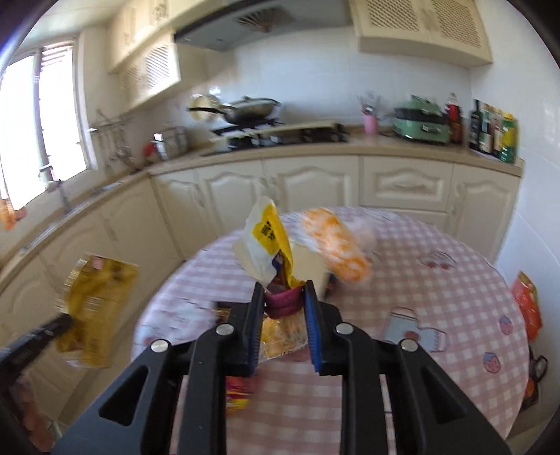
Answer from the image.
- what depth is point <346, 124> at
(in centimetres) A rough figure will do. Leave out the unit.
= 118
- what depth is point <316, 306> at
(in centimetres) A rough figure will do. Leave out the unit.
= 9
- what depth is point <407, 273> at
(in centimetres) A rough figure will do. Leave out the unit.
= 28
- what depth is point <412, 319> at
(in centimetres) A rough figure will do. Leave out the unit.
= 21
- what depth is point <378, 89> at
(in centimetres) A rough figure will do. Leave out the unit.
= 99
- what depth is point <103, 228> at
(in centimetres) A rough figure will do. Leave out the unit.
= 88
